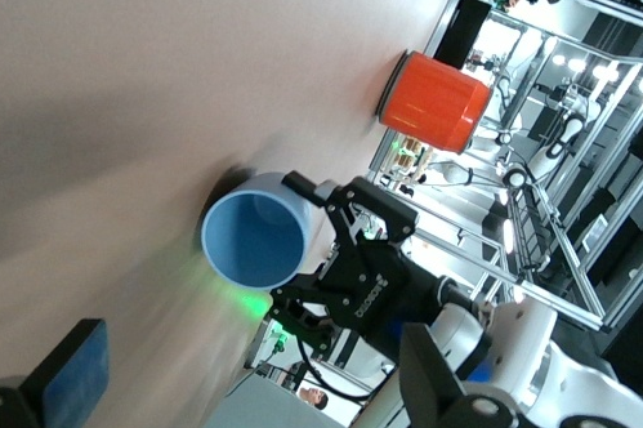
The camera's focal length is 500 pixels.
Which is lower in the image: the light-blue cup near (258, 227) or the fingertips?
the fingertips

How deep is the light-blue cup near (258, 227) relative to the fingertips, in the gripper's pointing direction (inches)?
approximately 11.4 in

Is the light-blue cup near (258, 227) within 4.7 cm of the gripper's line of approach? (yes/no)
yes

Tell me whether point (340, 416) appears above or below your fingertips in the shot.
below

